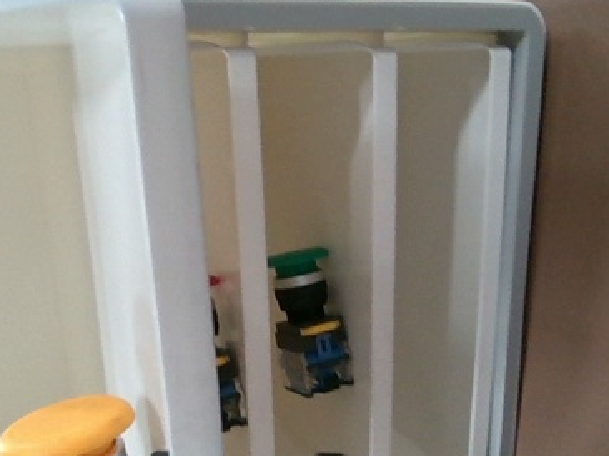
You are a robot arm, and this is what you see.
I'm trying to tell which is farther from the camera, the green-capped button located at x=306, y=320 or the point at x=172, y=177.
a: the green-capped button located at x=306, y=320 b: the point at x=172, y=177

a

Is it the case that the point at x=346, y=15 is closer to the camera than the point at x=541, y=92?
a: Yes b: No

a

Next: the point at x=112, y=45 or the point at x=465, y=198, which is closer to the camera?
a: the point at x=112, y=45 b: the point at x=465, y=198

a

